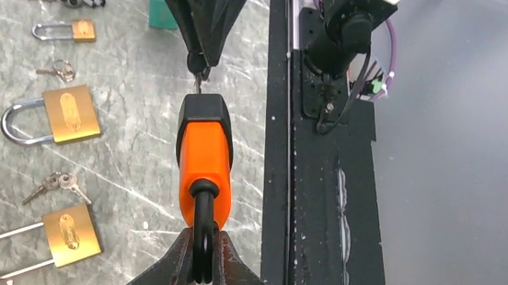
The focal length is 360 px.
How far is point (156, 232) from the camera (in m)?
0.397
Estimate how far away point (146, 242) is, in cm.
39.1
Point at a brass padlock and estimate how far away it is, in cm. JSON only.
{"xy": [73, 242], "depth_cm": 36.0}
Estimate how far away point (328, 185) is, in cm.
46.2
